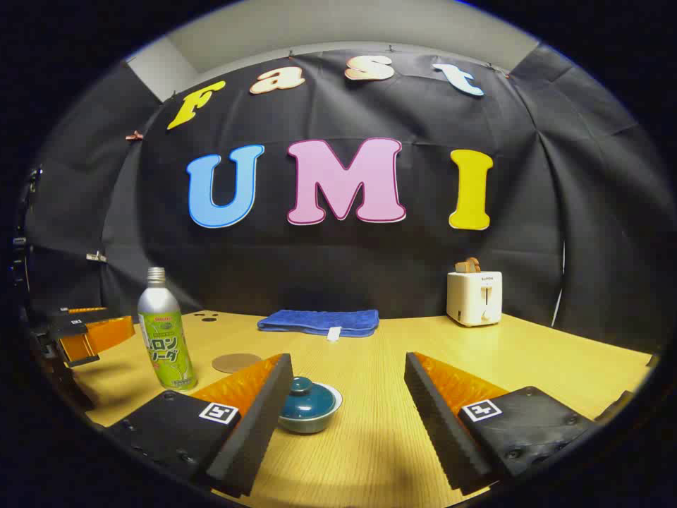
Is the white toaster at (474, 298) or is the bottle at (166, 339) the farther one from the camera? Reply in plain English.
Between the white toaster at (474, 298) and the bottle at (166, 339), the one lying at greater depth is the white toaster.
Is the round brown coaster at (236, 363) or is the dark teal teacup at (309, 406) the farther one from the camera? Reply in plain English.
Between the round brown coaster at (236, 363) and the dark teal teacup at (309, 406), the one lying at greater depth is the round brown coaster.
Is the folded blue towel at (319, 321) or is the surface at (274, 305) the farther one from the camera? Reply in plain English.
Between the folded blue towel at (319, 321) and the surface at (274, 305), the one lying at greater depth is the surface at (274, 305).
Is the surface at (178, 322) or is the surface at (417, 161) the farther one from the camera? Reply in plain English.
Between the surface at (178, 322) and the surface at (417, 161), the one lying at greater depth is the surface at (417, 161).
